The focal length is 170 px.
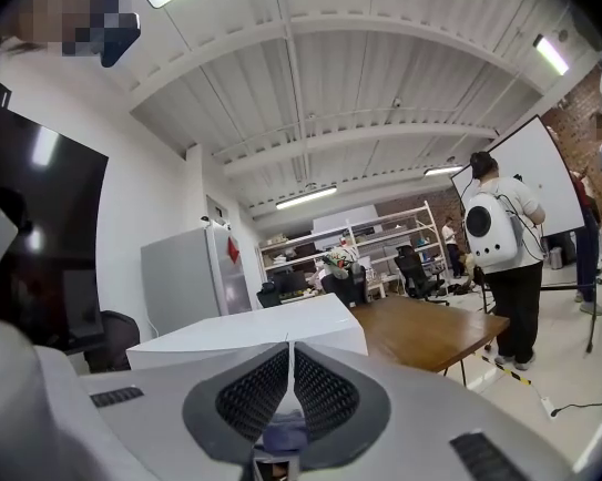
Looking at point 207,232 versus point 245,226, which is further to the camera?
point 245,226

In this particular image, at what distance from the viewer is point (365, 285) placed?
1839 millimetres

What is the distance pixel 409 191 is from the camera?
392.1 centimetres

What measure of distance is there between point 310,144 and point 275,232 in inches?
101.33

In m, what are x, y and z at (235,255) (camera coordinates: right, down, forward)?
(-0.465, 0.103, 1.132)

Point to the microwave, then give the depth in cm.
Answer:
(246, 341), 20.3 cm

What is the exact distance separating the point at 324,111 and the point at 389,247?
3.91 m

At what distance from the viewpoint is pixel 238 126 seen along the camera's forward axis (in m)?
1.77

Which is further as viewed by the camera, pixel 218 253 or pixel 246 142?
pixel 246 142

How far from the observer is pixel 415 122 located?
2.21m

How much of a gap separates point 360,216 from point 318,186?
4.857 ft

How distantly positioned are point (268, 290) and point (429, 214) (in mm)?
3824

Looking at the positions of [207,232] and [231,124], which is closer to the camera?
[207,232]

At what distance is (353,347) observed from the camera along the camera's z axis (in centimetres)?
17.3

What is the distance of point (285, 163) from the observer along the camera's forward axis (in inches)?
105.80

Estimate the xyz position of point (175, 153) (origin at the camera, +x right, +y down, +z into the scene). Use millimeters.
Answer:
(-1389, -1012, 1505)

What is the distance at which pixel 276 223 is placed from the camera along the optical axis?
3.97 m

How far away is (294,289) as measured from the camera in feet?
10.41
